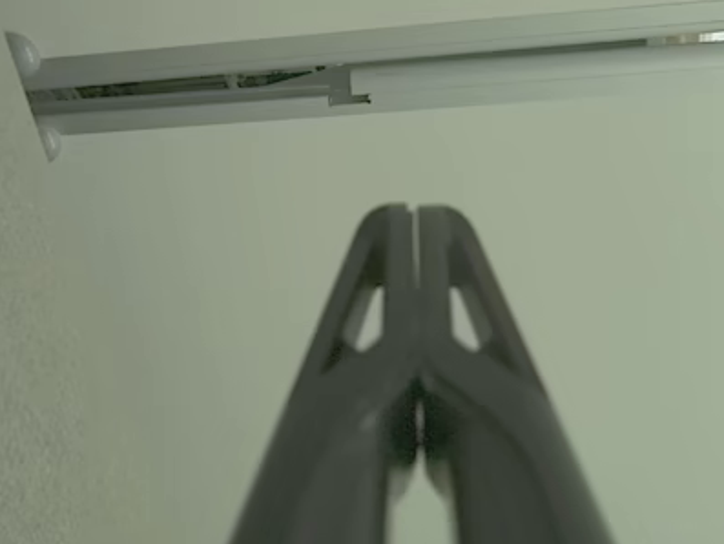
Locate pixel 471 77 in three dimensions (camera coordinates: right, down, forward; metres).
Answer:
(0.093, -0.165, 0.734)

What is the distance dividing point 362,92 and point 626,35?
22.8 centimetres

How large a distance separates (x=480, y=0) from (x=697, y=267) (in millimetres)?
349

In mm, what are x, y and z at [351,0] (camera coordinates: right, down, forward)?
(-8, -219, 699)

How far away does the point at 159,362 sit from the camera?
90.6cm

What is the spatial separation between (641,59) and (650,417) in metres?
0.420

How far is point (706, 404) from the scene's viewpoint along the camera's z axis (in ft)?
3.140

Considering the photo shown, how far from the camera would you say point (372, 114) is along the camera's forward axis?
752 millimetres

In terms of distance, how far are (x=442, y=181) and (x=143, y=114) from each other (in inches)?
10.35

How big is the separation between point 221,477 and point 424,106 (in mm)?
480

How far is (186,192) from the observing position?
0.795 m

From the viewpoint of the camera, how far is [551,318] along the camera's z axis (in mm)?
883

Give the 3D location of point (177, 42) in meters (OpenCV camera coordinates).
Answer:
(-0.149, -0.188, 0.720)

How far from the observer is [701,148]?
772 mm

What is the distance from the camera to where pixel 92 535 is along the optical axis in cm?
42.0

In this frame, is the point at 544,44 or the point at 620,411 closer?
the point at 544,44

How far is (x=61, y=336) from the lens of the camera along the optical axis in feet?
1.337

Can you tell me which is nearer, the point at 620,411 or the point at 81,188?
the point at 81,188

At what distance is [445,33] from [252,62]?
16.2 centimetres

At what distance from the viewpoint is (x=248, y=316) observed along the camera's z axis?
87.3cm
